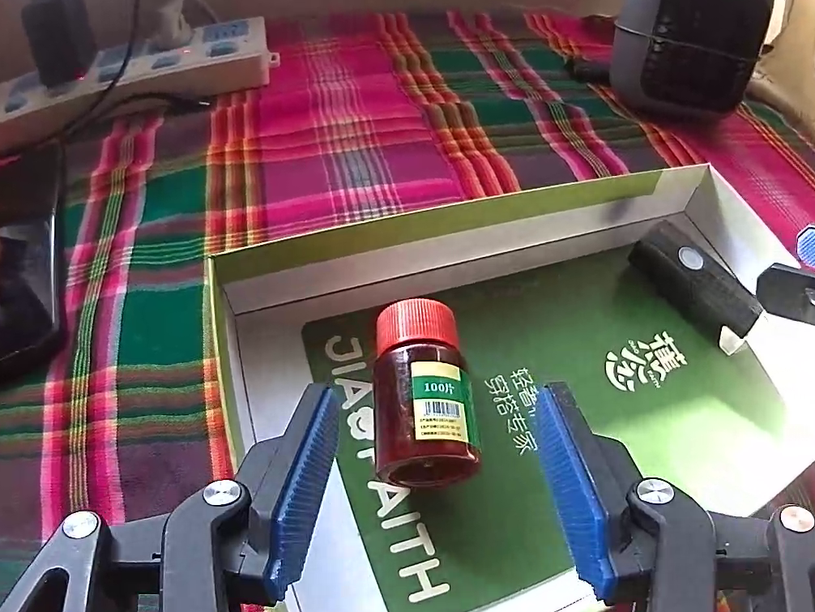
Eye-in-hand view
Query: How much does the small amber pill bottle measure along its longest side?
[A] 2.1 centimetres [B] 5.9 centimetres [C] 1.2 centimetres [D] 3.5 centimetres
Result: B
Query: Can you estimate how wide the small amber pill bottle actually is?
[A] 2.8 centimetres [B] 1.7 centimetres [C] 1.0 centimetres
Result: A
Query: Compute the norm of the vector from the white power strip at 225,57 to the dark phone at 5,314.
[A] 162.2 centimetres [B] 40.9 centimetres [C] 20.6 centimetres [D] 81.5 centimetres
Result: C
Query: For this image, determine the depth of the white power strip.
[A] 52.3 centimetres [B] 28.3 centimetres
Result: B
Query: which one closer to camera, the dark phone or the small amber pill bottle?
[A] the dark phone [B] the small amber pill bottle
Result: B
